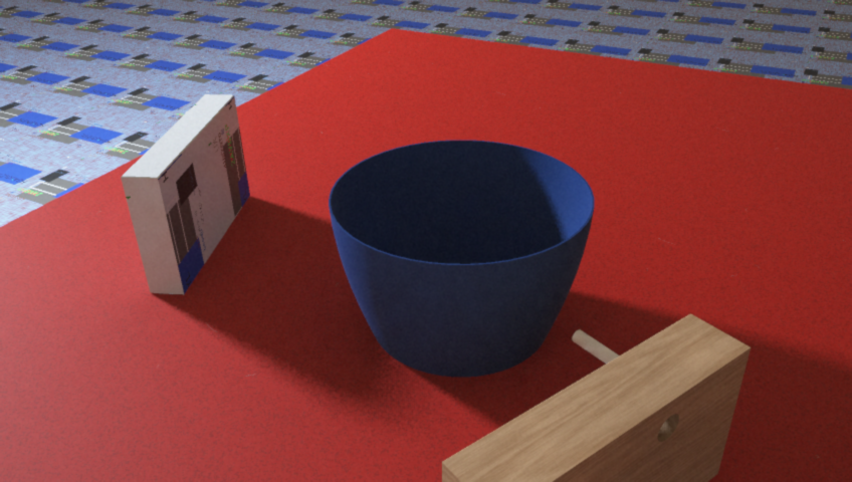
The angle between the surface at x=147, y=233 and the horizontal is 90°.
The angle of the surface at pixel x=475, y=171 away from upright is 7°.
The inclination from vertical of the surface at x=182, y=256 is 0°.
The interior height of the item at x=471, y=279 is 9.1 centimeters.
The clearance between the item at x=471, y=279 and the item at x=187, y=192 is 12.2 centimeters.
